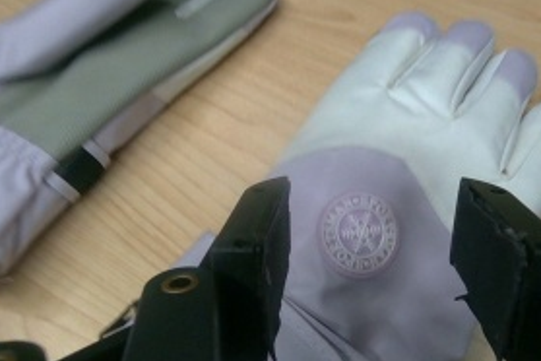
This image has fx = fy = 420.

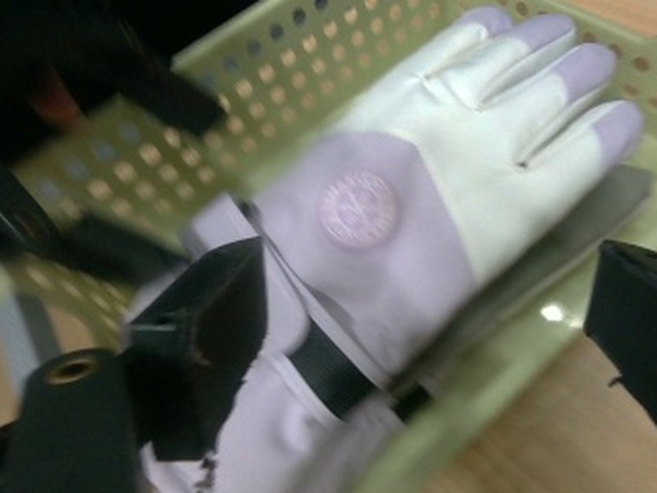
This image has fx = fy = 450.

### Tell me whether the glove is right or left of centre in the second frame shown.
right

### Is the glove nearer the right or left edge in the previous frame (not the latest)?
left

